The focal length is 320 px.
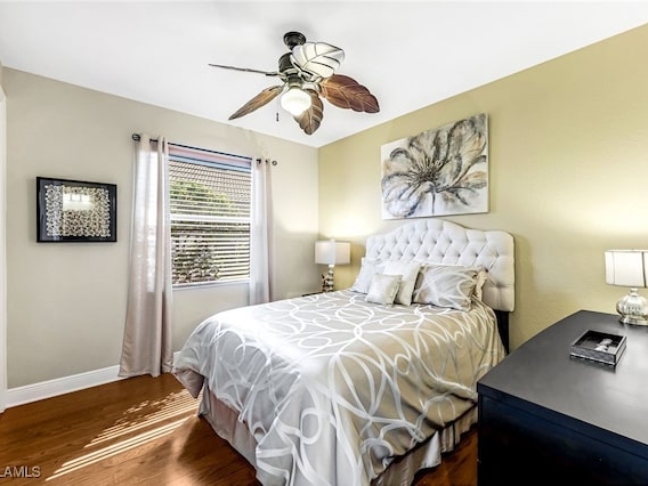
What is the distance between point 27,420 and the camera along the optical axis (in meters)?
2.31

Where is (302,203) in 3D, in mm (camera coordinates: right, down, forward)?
(-288, -542, 4398)

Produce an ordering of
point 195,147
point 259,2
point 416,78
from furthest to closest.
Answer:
point 195,147
point 416,78
point 259,2

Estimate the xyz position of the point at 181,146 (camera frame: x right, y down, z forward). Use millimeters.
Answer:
(-1486, -1010, 3359)

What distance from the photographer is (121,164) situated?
3008mm

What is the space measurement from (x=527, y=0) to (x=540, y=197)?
1.33 meters

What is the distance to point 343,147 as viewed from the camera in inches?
164

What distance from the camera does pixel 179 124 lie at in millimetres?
3349

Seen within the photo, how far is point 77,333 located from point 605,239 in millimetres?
4208

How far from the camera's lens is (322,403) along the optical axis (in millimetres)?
1330

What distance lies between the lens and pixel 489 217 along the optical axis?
2757mm

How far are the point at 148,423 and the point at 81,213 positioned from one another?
1.83m

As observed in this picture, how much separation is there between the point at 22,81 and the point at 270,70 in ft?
6.48

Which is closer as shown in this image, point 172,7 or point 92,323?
point 172,7

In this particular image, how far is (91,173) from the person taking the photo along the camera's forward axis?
2857 millimetres

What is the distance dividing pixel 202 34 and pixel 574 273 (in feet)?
10.1

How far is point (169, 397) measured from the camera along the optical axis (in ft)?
8.67

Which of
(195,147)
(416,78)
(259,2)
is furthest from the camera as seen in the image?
(195,147)

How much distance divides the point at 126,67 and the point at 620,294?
13.0 ft

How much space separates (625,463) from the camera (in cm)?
73

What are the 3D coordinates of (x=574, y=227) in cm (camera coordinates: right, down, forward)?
(182, -11, 229)

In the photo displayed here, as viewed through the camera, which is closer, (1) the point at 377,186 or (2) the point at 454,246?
(2) the point at 454,246

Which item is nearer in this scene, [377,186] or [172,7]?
[172,7]
